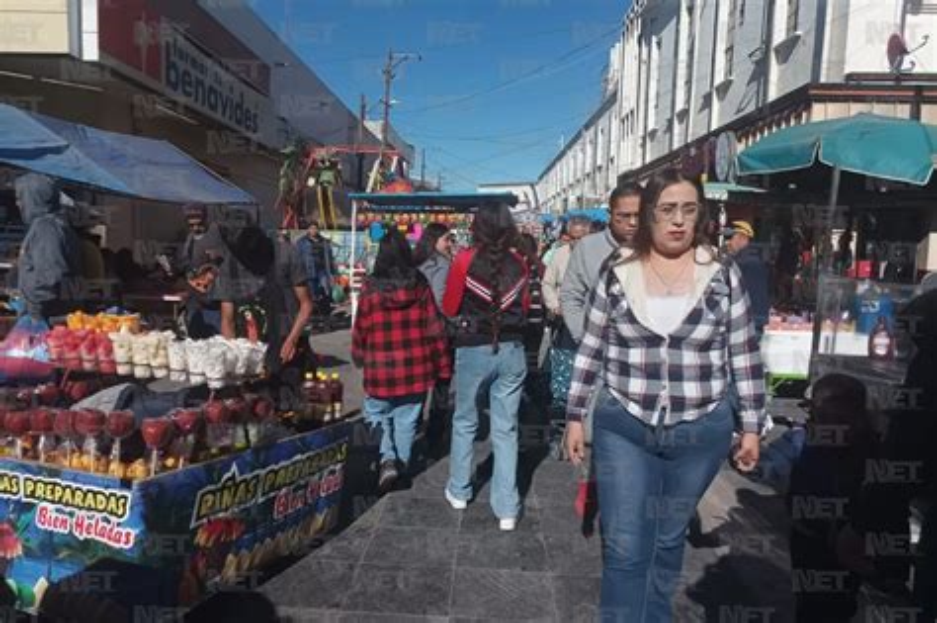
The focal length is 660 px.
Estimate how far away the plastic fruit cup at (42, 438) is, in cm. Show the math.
Opposite edges: (43, 407), (41, 462)
True size ≈ 24.3 cm
Size in pixels = sqrt((43 - 41)^2 + (462 - 407)^2) = 55 px
Distance from the camera = focal length * true size / size in pixels = 660 * 24.3 / 55 = 291.6 cm
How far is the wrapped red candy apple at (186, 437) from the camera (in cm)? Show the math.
Opposite edges: (183, 408), (187, 464)
True size ≈ 24.8 cm
Size in pixels = sqrt((187 - 183)^2 + (464 - 408)^2) = 56 px
Distance from the camera = focal length * true size / size in pixels = 660 * 24.8 / 56 = 292.3 cm
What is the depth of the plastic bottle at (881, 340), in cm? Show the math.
Opposite edges: (881, 318), (881, 358)
True size ≈ 28.9 cm
Size in pixels = 358 - 318 = 40 px
Distance from the camera = focal length * true size / size in pixels = 660 * 28.9 / 40 = 476.9 cm
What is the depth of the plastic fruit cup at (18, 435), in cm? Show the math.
Opposite edges: (16, 410), (19, 458)
True size ≈ 21.4 cm
Size in pixels = sqrt((19 - 16)^2 + (458 - 410)^2) = 48 px
Distance from the camera = focal length * true size / size in pixels = 660 * 21.4 / 48 = 294.2 cm
